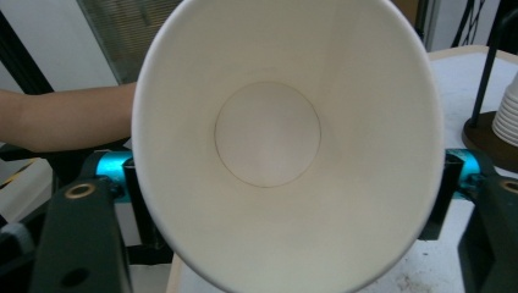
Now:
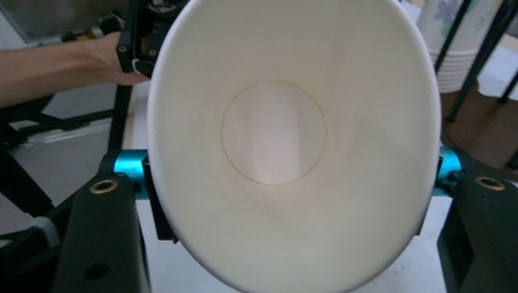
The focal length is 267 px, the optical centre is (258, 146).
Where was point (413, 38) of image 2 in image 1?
moved
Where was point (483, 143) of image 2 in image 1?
out of view
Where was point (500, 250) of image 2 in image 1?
on the gripper
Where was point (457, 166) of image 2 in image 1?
on the gripper
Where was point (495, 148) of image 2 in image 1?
out of view
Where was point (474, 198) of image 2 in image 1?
on the gripper
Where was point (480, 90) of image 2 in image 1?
out of view
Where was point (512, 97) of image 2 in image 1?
out of view
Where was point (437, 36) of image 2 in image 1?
out of view
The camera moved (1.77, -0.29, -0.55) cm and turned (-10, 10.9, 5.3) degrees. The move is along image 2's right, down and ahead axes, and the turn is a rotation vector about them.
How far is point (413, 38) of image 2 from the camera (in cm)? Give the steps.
Same point in image 1: it moved, so can't triangulate
Depth ≈ 6.8 cm
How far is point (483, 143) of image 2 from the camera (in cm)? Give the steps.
Same point in image 1: out of view, so can't triangulate
Depth ≈ 23.8 cm
